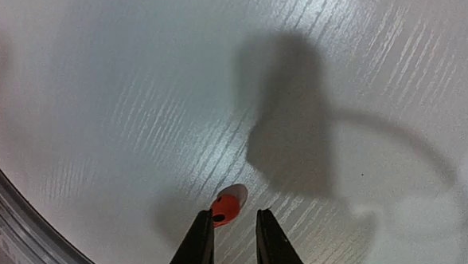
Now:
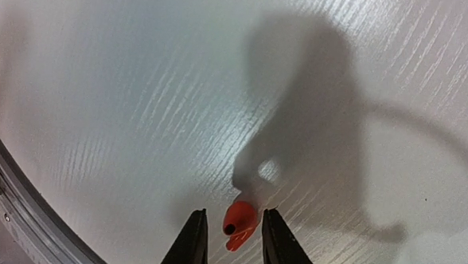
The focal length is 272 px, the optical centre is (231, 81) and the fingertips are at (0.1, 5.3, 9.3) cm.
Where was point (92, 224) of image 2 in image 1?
[87, 236]
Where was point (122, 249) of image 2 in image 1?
[115, 253]
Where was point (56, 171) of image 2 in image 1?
[47, 184]
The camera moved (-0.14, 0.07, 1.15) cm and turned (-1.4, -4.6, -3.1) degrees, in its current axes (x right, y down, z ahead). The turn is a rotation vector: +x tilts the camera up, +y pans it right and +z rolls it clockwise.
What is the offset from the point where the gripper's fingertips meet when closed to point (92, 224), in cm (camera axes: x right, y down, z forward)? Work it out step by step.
Same point in image 1: (87, 236)
Lens distortion: too large to triangulate
Depth by eye ~ 15.4 cm
Right of the camera ~ -9.6 cm
Down from the camera ~ 9.9 cm
Offset = (right, down, depth) - fingertips = (-9.6, 9.9, 15.4) - (0.1, 5.3, 9.3) = (-9.7, 4.6, 6.1) cm
Between the fingers? no
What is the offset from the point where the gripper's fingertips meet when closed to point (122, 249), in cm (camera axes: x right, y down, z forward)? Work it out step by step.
Same point in image 1: (115, 253)
Lens distortion: too large to triangulate
Depth by eye ~ 14.8 cm
Right of the camera ~ -7.2 cm
Down from the camera ~ 11.2 cm
Offset = (right, down, depth) - fingertips = (-7.2, 11.2, 14.8) - (0.1, 5.3, 9.3) = (-7.3, 5.9, 5.5) cm
Between the fingers? no
